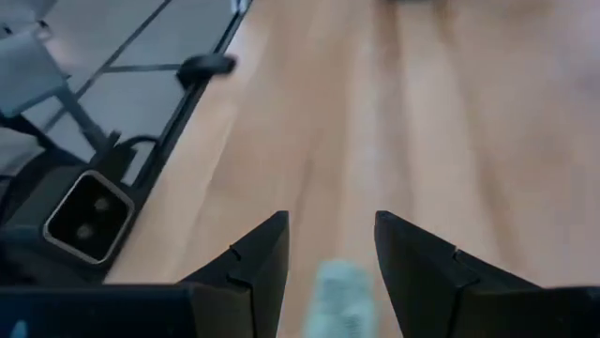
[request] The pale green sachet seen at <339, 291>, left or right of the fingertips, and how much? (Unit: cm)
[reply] Something like 0.9 cm to the right.
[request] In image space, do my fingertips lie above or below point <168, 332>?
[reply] In the 2D image, the fingertips are above point <168, 332>.
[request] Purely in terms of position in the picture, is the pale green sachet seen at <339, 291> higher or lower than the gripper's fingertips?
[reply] In the picture, the pale green sachet seen at <339, 291> appears lower than the gripper's fingertips.
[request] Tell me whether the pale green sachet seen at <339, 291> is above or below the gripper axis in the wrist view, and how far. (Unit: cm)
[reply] Jog 5.7 cm down.
